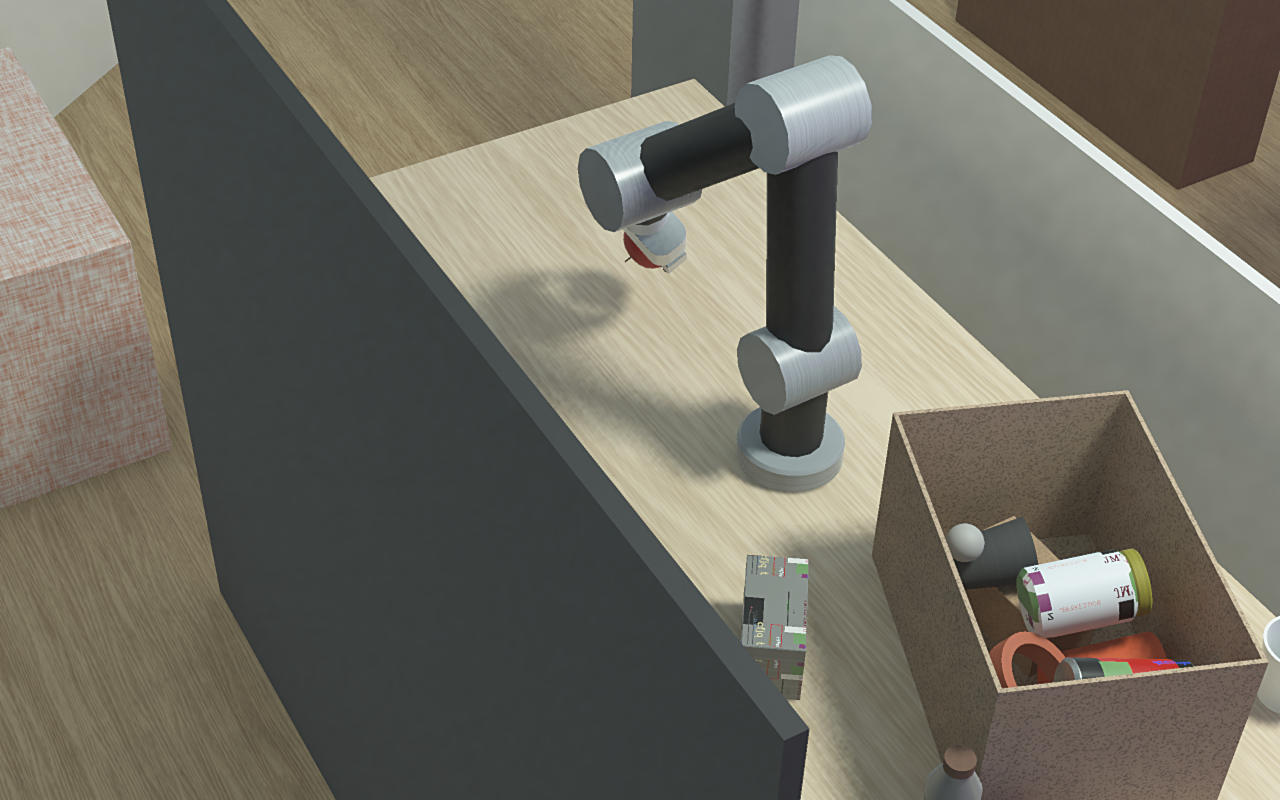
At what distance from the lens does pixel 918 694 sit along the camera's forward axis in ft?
6.577

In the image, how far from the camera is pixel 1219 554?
2.456 m

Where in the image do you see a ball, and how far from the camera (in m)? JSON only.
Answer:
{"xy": [965, 542], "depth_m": 1.949}

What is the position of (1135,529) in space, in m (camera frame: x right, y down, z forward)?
(0.532, 0.139, 2.040)

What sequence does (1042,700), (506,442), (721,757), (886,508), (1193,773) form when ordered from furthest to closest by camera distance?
1. (886,508)
2. (1193,773)
3. (1042,700)
4. (506,442)
5. (721,757)

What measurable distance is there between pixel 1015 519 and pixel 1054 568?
0.344ft

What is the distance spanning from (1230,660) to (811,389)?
1.795 feet

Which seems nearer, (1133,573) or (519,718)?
(519,718)

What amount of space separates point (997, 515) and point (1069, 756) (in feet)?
1.258

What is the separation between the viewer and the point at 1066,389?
263.1 cm

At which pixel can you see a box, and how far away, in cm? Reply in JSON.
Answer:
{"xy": [776, 619], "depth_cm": 197.3}

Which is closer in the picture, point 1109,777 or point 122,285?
point 1109,777

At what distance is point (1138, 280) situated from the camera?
7.928 feet

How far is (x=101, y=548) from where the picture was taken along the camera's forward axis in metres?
3.098

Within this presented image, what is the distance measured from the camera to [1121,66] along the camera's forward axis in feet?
12.842

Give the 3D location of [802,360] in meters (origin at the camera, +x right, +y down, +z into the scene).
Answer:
(0.180, -0.044, 2.111)

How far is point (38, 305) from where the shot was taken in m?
2.950

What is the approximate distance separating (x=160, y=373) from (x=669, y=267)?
1.433 meters

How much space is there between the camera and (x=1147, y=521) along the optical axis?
200.5 cm
